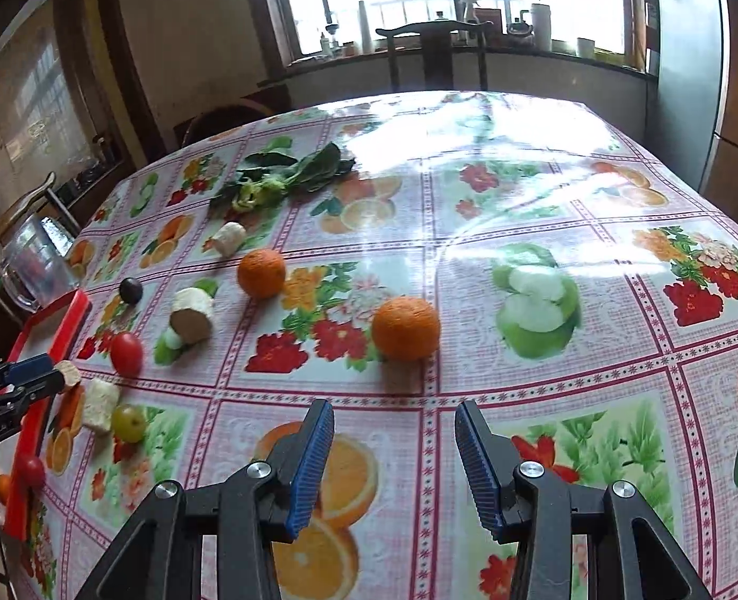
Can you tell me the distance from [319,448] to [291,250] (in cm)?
19.3

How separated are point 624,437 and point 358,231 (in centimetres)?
22.5

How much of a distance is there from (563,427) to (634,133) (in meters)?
1.717

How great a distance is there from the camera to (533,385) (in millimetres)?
135

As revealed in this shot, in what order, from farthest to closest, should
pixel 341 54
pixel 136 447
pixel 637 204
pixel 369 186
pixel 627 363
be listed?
1. pixel 341 54
2. pixel 369 186
3. pixel 637 204
4. pixel 136 447
5. pixel 627 363

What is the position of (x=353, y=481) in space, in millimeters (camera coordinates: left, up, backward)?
(8, -80, -129)

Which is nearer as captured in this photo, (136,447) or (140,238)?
(136,447)

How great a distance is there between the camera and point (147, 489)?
137 millimetres

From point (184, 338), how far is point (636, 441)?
0.888 feet

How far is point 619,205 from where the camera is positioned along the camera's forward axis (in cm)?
19.6

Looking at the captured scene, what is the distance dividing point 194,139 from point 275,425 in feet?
6.475

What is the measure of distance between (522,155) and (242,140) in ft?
1.225

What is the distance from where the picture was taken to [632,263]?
15.0 cm

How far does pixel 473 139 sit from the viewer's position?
30.4 centimetres

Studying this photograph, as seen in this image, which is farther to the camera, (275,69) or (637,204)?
(275,69)

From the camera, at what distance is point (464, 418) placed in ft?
0.319

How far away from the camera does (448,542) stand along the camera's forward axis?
0.334 ft

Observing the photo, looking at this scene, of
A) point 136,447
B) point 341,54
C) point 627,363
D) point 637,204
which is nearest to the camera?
point 627,363

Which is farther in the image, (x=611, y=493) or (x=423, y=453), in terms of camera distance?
(x=423, y=453)

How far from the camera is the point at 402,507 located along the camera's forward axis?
11.7 centimetres

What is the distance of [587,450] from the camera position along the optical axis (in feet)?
0.340

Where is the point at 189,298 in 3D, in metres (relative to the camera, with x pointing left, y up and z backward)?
(0.123, 0.003, -0.201)

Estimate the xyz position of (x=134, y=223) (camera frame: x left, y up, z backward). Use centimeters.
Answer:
(36.0, 12.3, -39.8)
